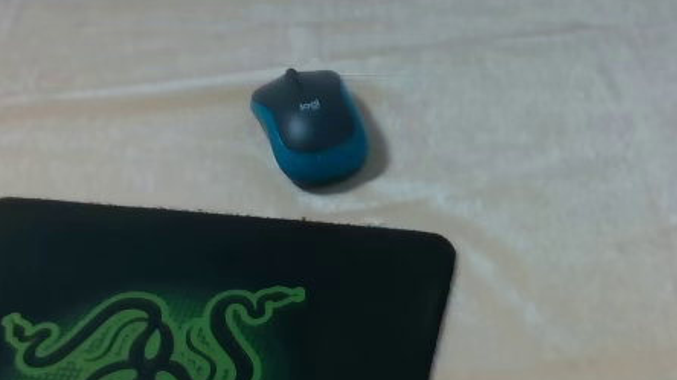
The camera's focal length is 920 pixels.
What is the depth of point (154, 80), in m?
0.599
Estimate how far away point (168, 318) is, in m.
0.465
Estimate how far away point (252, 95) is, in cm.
58.3
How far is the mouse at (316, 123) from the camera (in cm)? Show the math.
Actual span ≈ 5.4 cm
Edge pixels: (272, 146), (355, 104)
Span in the image = √((355 - 272)² + (146 - 104)²) = 93 px
Distance = focal length · actual span / span in the image = 920 · 5.4 / 93 = 53.4 cm
